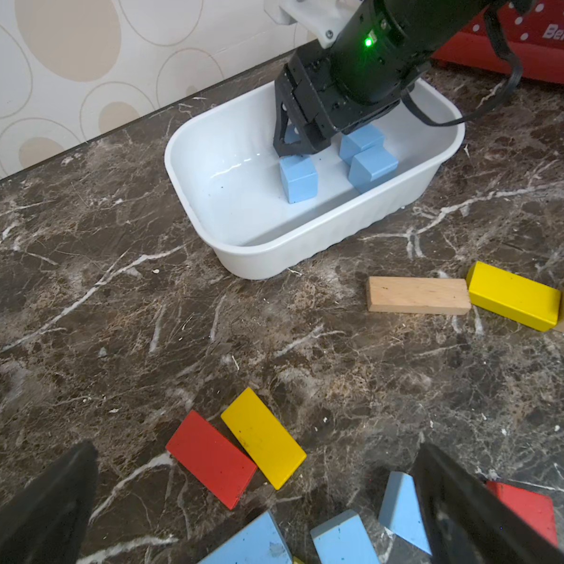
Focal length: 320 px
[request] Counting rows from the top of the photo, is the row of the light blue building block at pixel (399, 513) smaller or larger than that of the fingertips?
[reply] Larger
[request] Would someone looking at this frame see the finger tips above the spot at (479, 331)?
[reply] No
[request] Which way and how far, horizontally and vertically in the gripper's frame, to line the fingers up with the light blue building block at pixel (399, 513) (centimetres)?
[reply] Right by 8.1 centimeters; down by 10.5 centimeters
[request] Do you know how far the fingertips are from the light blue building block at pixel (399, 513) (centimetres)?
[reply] About 13.9 centimeters
